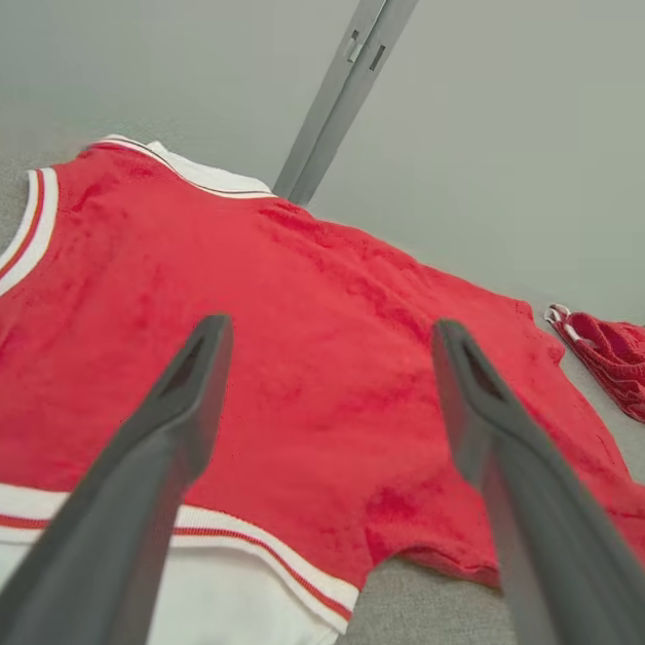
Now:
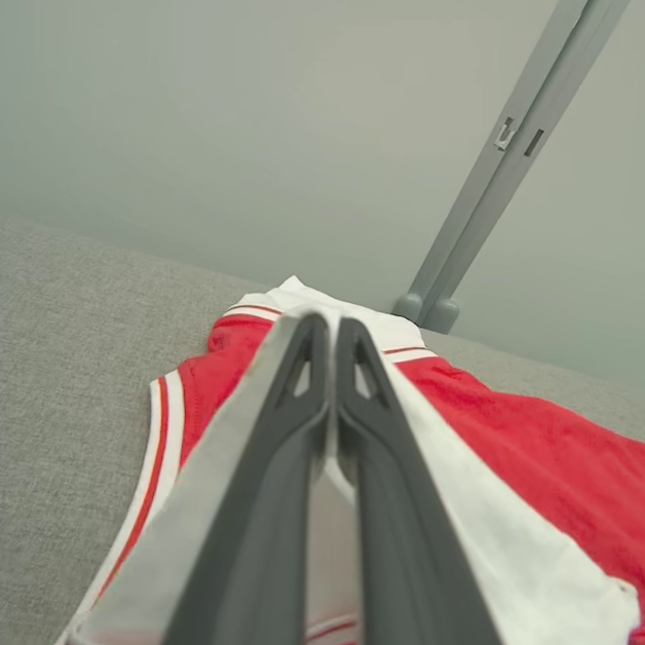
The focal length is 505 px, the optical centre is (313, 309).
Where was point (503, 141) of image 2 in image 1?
[352, 54]
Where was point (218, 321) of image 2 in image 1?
[85, 146]
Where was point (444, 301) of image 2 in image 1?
[304, 202]
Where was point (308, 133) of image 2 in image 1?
[174, 24]
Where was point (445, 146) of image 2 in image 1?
[300, 50]
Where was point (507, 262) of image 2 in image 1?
[357, 166]
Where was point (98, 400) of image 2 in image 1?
out of view
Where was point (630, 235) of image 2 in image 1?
[455, 146]
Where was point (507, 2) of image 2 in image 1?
out of view
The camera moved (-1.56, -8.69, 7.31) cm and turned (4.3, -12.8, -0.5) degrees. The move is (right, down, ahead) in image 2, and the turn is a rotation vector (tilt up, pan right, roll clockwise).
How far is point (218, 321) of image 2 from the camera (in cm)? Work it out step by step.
Match in image 1: (85, 146)
Lens distortion: small
With the camera's turn undone = (85, 146) rotated by (-4.3, 12.8, 0.5) degrees = (215, 195)
Disparity in y = 195 - 321 = -126 px
Pixels from centre = 195 - 309 = -114 px
Depth = (focal length * move down - pixels from centre * move ahead) / disparity = (505 * (-8.69) - (-114) * 7.31) / (-126) = (-4388.45 - (-833.34)) / (-126) = -3555.11 / (-126) = 28.2 cm
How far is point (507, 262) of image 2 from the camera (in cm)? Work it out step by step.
Match in image 1: (357, 166)
Lens distortion: small
With the camera's turn undone = (357, 166) rotated by (-4.3, 12.8, 0.5) degrees = (474, 202)
Disparity in y = 202 - 262 = -60 px
Pixels from centre = 202 - 309 = -107 px
Depth = (focal length * move down - pixels from centre * move ahead) / disparity = (505 * (-8.69) - (-107) * 7.31) / (-60) = (-4388.45 - (-782.17)) / (-60) = -3606.28 / (-60) = 60.1 cm
